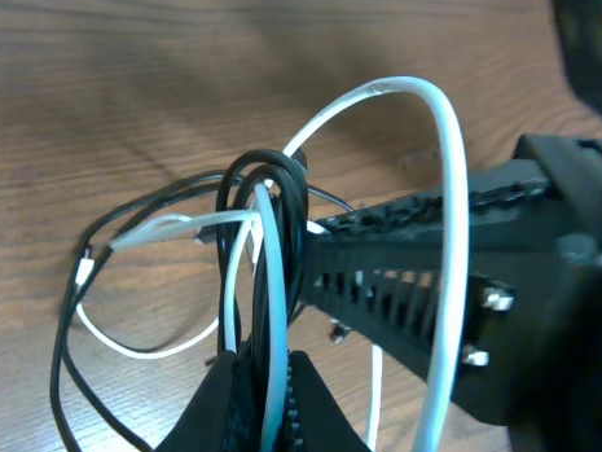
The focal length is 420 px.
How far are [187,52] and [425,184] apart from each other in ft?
0.845

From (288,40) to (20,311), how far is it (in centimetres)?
31.0

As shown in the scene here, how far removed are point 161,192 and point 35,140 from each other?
0.303ft

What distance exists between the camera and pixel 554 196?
0.122 m

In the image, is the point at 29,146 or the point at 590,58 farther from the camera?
the point at 29,146

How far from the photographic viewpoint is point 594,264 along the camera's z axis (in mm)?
97

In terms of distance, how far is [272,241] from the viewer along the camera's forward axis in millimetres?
98

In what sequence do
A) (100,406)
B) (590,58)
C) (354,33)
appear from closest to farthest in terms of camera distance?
(590,58) < (100,406) < (354,33)

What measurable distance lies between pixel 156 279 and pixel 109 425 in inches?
4.02

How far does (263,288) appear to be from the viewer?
0.094m

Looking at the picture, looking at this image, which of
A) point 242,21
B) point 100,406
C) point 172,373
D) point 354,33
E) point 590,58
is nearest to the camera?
point 590,58

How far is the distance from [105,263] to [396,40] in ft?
1.188

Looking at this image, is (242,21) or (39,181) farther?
(242,21)

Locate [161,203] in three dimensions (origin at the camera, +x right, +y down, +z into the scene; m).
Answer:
(-0.106, -0.017, 0.309)

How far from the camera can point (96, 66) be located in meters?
0.303

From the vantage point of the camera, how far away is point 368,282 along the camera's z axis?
0.130 m

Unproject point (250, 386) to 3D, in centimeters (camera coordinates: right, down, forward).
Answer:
(-1.0, 3.2, 8.2)

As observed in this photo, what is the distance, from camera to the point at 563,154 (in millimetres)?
141

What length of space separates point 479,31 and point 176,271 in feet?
1.476

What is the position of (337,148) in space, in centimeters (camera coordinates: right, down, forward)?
(3.2, -7.1, 39.1)

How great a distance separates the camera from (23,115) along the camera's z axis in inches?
10.82

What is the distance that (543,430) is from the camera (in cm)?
11.2

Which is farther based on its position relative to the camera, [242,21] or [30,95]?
[242,21]
